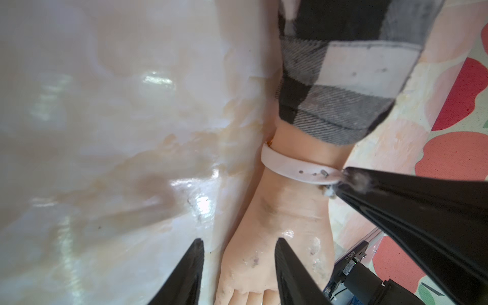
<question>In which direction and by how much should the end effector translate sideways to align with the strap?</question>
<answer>Should be 4.1cm right.</answer>
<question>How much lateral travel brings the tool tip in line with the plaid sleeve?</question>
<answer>Best guess: 4.2cm right.</answer>
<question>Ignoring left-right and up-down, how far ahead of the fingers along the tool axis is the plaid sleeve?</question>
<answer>Looks like 1.2cm.</answer>
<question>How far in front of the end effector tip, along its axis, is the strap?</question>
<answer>About 2.3cm, forward only.</answer>
